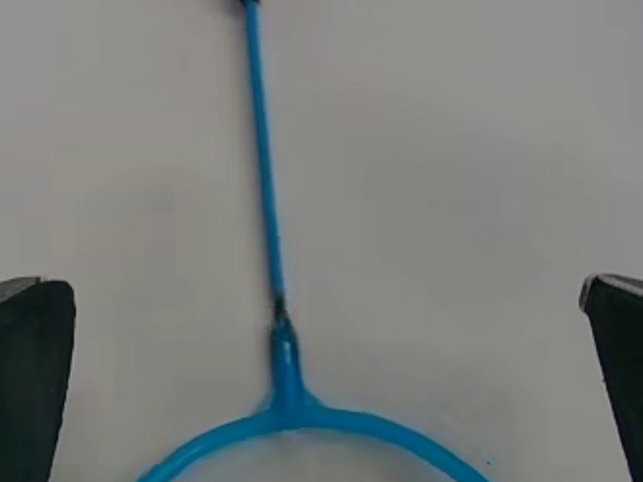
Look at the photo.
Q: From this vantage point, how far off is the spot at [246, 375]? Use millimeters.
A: 120 mm
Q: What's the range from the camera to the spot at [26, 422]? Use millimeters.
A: 79 mm
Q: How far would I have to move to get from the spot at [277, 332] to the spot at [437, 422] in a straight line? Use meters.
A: 0.029 m
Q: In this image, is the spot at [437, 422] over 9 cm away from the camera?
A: Yes
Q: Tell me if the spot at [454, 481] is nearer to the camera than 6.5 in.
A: Yes
